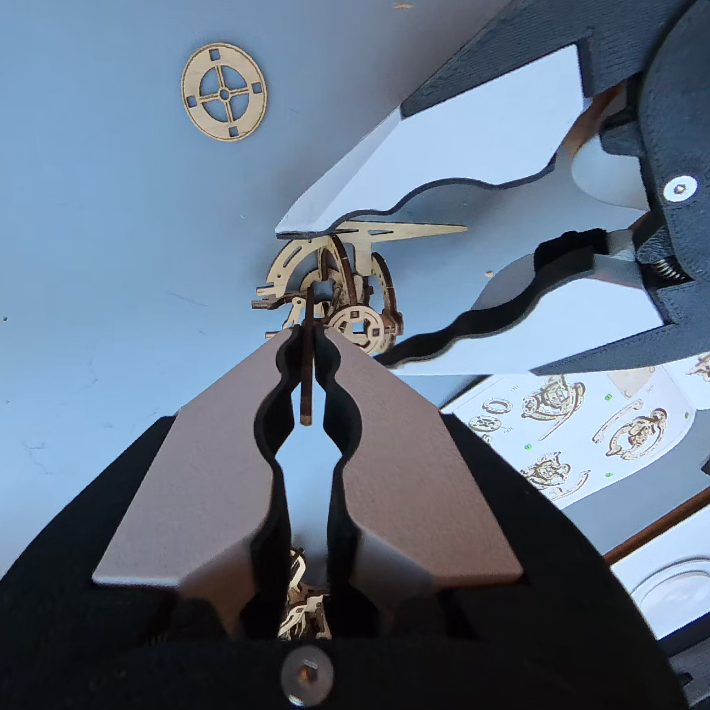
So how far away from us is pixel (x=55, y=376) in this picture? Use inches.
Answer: 7.5
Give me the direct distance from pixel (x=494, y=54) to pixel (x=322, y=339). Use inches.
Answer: 3.1
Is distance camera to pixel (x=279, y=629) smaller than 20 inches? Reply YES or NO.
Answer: YES
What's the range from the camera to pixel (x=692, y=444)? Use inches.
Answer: 12.7
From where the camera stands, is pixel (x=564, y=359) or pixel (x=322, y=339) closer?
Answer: pixel (x=322, y=339)
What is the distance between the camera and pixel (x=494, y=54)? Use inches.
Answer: 4.2
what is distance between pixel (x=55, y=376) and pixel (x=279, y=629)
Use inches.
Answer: 7.8
